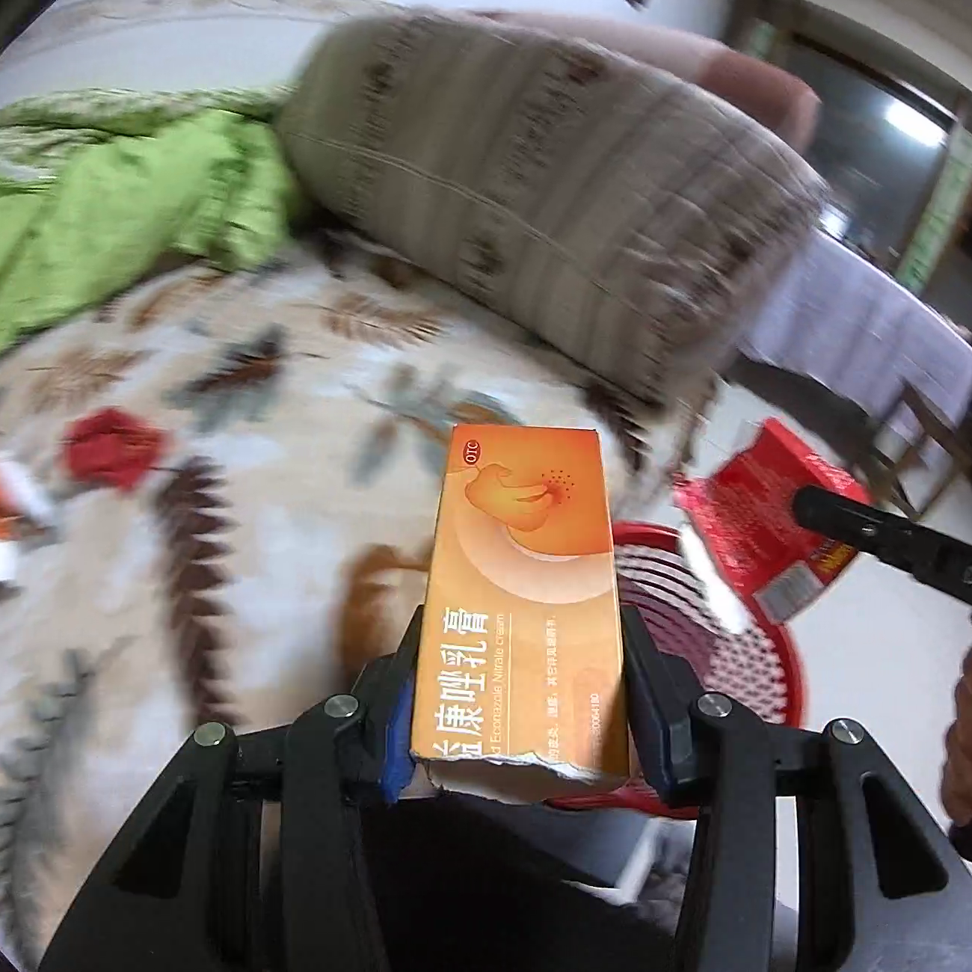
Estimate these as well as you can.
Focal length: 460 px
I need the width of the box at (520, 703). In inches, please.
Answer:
Roughly 1.7 inches.
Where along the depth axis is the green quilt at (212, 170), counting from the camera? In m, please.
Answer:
Roughly 0.429 metres.
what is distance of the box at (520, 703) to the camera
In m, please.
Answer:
Roughly 0.088 metres.
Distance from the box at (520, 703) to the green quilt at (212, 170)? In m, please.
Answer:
Roughly 0.790 metres.
